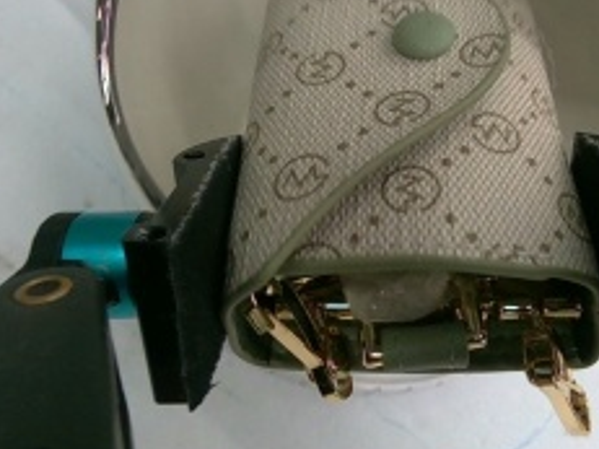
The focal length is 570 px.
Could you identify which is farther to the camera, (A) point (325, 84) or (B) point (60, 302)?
(A) point (325, 84)

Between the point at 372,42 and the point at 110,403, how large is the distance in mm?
70

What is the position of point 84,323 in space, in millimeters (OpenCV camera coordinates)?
(-24, 11, 68)

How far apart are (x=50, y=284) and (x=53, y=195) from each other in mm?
112

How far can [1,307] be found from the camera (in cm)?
7.0

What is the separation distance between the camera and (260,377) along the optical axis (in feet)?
0.569

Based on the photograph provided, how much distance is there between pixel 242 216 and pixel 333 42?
1.38 inches

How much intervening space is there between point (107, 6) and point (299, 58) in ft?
0.148

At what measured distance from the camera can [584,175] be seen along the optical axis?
93mm

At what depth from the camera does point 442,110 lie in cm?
8.9

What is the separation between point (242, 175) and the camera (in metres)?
0.099

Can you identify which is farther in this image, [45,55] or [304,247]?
[45,55]

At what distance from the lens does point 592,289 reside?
3.29 inches

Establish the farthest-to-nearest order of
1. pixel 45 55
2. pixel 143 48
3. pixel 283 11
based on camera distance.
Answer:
pixel 45 55, pixel 143 48, pixel 283 11

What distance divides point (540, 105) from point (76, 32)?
162 mm

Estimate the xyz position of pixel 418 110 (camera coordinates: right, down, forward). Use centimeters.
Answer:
(2.0, -1.9, 9.0)

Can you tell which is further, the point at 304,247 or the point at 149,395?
the point at 149,395

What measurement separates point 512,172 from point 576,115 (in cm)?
4.7

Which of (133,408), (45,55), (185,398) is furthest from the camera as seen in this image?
(45,55)

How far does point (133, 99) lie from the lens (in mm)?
123

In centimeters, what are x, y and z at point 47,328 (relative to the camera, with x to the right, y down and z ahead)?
(-2.8, 1.2, 6.7)

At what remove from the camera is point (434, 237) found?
82mm

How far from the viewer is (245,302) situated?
0.090 meters
